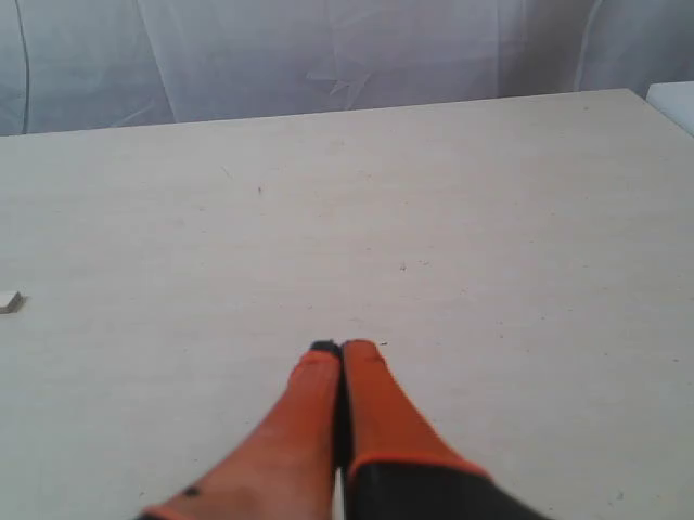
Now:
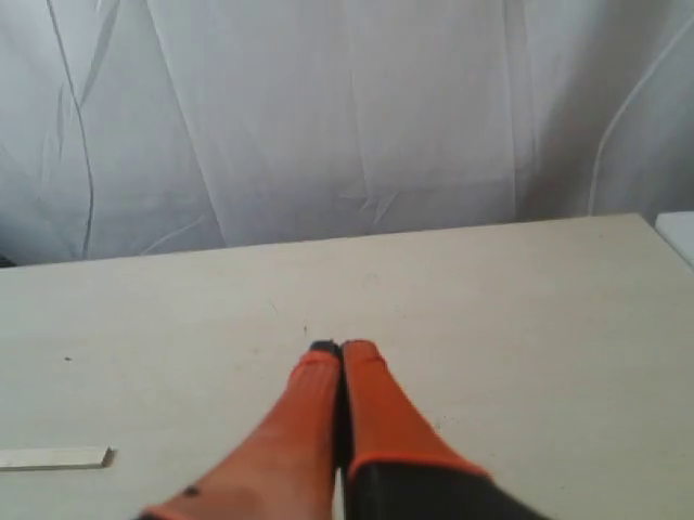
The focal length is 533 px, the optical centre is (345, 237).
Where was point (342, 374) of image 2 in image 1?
on the gripper
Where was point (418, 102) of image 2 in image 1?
out of view
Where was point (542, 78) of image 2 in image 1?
out of view
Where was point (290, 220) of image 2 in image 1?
[251, 105]
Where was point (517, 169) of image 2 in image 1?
[502, 46]
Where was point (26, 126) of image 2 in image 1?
out of view
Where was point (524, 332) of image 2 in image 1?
[505, 186]
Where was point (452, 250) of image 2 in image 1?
[429, 122]
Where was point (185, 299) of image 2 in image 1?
[127, 166]
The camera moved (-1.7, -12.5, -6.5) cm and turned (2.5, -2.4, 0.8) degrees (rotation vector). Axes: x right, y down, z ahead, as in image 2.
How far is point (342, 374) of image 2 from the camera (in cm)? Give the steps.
In image 1: it moves with the camera, so can't triangulate
Depth ≈ 9.9 cm
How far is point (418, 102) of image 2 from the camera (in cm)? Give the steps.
In image 1: out of view, so can't triangulate
Depth ≈ 72.4 cm
